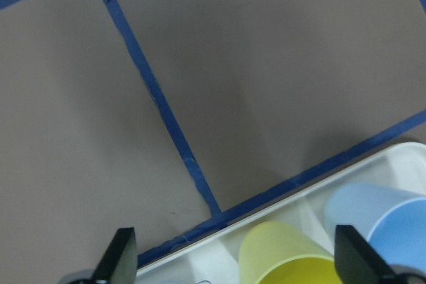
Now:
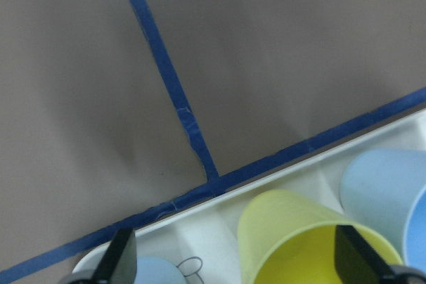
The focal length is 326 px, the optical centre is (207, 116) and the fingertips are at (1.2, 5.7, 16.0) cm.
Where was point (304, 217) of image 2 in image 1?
[292, 247]
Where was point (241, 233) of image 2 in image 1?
[242, 259]
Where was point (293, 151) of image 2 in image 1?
[282, 187]
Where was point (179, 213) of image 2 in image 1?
[190, 245]
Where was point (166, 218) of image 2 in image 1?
[179, 251]
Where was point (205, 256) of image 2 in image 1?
[213, 279]
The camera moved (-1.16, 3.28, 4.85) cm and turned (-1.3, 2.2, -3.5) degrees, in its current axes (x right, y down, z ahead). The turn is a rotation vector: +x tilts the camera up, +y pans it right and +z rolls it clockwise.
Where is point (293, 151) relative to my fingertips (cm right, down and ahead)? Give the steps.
Match in image 1: (282, 187)
Lens distortion: small
Without the rotation = (282, 187) rotated by (1.3, -2.2, 3.5) degrees = (264, 183)
Parallax in y = 183 − 151 = 32 px
Pixels from centre = 183 − 116 = 67 px
Depth = (focal length × move down − pixels from centre × move ahead) / parallax = (326 × 3.28 − 67 × 4.85) / 32 = (1069.28 − 324.95) / 32 = 744.33 / 32 = 23.3 cm
Right of the camera = (x − centre x) × depth / focal length = (293 − 207) × 23.3 / 326 = 6.1 cm
Down from the camera = (y − centre y) × depth / focal length = (151 − 116) × 23.3 / 326 = 2.5 cm
From the fingertips = (right, down, depth) − fingertips = (6.1, 2.5, 23.3) − (1.2, 5.7, 16.0) = (4.9, -3.2, 7.3) cm
Between the fingers? no
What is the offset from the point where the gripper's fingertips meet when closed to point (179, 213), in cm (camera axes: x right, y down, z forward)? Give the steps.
Match in image 1: (190, 245)
Lens distortion: small
Without the rotation = (190, 245) rotated by (1.3, -2.2, 3.5) degrees = (170, 235)
Parallax in y = 235 − 213 = 22 px
Pixels from centre = 235 − 116 = 119 px
Depth = (focal length × move down − pixels from centre × move ahead) / parallax = (326 × 3.28 − 119 × 4.85) / 22 = (1069.28 − 577.15) / 22 = 492.13 / 22 = 22.4 cm
Right of the camera = (x − centre x) × depth / focal length = (179 − 207) × 22.4 / 326 = -1.9 cm
Down from the camera = (y − centre y) × depth / focal length = (213 − 116) × 22.4 / 326 = 6.7 cm
From the fingertips = (right, down, depth) − fingertips = (-1.9, 6.7, 22.4) − (1.2, 5.7, 16.0) = (-3.1, 1.0, 6.4) cm
Between the fingers? no
